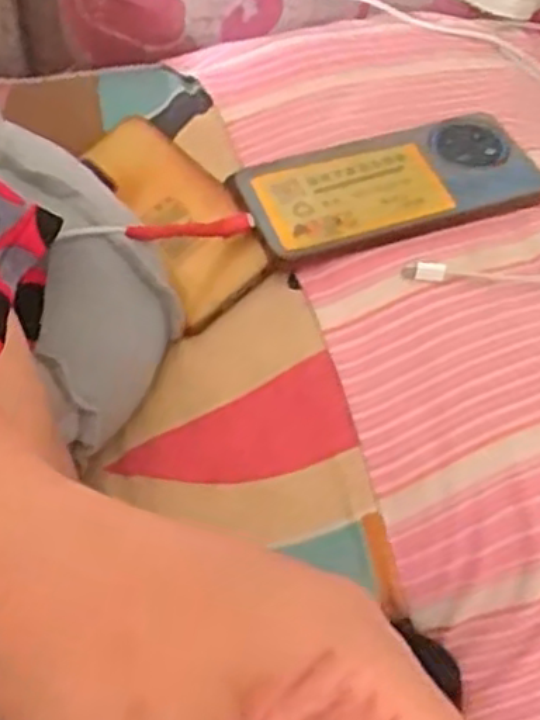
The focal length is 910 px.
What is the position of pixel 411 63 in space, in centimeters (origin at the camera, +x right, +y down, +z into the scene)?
(9.3, -19.6, 61.1)

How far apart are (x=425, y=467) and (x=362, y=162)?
0.19 metres

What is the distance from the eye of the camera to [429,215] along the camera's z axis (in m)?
0.50

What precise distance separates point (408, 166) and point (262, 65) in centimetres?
14.5

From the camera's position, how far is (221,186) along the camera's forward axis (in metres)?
0.54

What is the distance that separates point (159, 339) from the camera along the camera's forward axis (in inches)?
18.82

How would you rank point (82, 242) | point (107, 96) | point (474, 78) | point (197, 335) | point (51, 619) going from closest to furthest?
point (51, 619)
point (82, 242)
point (197, 335)
point (474, 78)
point (107, 96)

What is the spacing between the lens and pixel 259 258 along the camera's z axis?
52.0 centimetres

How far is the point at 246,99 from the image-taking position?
581mm

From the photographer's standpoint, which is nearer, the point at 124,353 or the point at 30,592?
the point at 30,592

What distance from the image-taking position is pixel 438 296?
47.7 cm

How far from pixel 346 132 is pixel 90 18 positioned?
0.24 meters

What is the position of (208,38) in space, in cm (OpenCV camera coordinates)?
(-4.5, -23.7, 67.3)

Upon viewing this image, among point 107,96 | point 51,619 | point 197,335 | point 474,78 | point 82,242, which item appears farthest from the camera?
point 107,96

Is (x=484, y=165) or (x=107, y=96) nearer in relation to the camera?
(x=484, y=165)

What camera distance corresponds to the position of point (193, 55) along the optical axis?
2.117ft

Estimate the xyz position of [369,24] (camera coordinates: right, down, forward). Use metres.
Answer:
(0.071, -0.240, 0.658)

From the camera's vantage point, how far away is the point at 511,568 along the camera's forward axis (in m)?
0.45

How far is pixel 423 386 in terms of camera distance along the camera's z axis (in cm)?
45.7

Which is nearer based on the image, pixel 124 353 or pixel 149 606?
pixel 149 606

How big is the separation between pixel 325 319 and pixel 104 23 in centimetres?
33.0

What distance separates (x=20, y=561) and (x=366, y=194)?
1.239 feet

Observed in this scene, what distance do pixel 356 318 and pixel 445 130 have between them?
0.15 m
